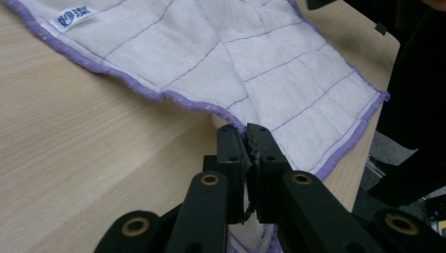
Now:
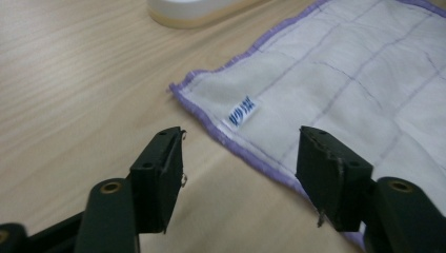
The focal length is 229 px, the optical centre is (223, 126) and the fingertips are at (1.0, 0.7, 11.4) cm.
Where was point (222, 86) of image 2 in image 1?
out of view
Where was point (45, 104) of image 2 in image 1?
out of view
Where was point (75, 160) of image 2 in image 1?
out of view
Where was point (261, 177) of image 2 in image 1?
[80, 71]
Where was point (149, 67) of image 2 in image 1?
out of view
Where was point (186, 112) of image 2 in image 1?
[3, 4]
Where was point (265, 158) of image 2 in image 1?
[89, 54]
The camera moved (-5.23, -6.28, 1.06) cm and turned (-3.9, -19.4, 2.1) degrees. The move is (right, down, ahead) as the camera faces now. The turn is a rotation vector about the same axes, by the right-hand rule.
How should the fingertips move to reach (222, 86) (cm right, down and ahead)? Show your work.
In image 1: out of view, so can't triangulate
Estimated depth ≈ 17.3 cm
Right of the camera = (x - centre x) · depth / focal length = (222 - 223) · 17.3 / 229 = -0.1 cm
Down from the camera = (y - centre y) · depth / focal length = (86 - 126) · 17.3 / 229 = -3.0 cm
From the fingertips = (right, down, depth) - fingertips = (-0.1, -3.0, 17.3) - (1.0, 0.7, 11.4) = (-1.1, -3.7, 5.9) cm
Is that point where the fingertips would close? no
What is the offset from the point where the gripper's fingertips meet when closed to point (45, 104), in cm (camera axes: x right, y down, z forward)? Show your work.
In image 1: out of view, so can't triangulate
Estimated depth ≈ 15.2 cm
Right of the camera = (x - centre x) · depth / focal length = (45 - 223) · 15.2 / 229 = -11.8 cm
Down from the camera = (y - centre y) · depth / focal length = (104 - 126) · 15.2 / 229 = -1.5 cm
From the fingertips = (right, down, depth) - fingertips = (-11.8, -1.5, 15.2) - (1.0, 0.7, 11.4) = (-12.8, -2.2, 3.8) cm
Is that point where the fingertips would close? no
